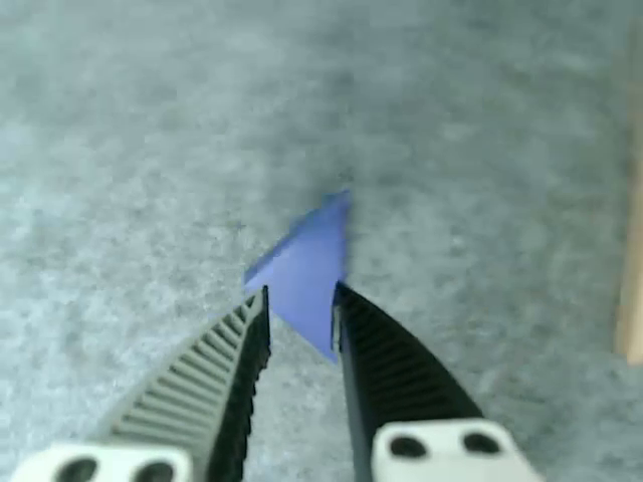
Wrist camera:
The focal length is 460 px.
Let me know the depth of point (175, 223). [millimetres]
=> That's 152 mm.
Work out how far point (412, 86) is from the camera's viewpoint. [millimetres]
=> 137 mm.
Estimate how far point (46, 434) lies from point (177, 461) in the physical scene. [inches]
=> Looks like 6.1 in.
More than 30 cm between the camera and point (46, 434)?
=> No
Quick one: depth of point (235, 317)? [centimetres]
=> Approximately 11.0 cm.
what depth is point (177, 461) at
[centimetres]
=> Looks like 7.1 cm.
